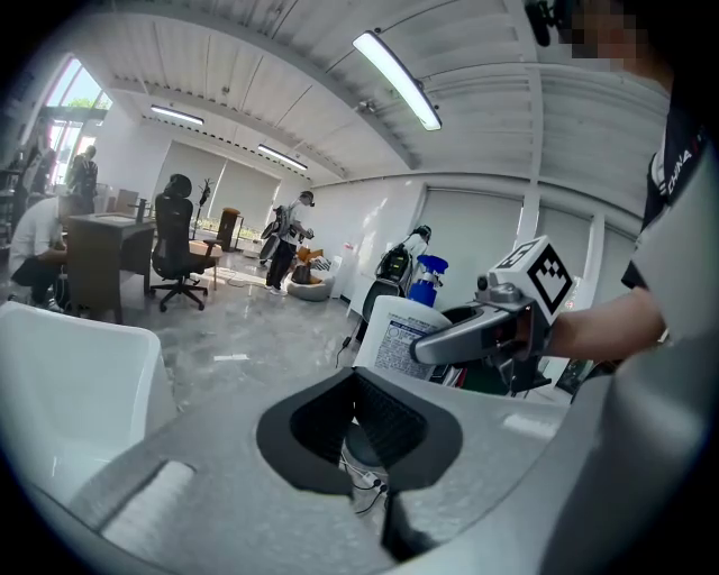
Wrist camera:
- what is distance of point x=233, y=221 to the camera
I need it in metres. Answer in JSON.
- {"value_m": 3.789}
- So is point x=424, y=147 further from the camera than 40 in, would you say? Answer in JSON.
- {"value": true}
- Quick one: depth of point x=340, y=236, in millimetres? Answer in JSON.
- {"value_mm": 3887}
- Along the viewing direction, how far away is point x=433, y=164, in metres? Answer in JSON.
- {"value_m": 2.307}
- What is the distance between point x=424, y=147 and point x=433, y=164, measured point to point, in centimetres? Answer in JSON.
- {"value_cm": 36.9}
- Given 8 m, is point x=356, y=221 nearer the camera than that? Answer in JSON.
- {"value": true}
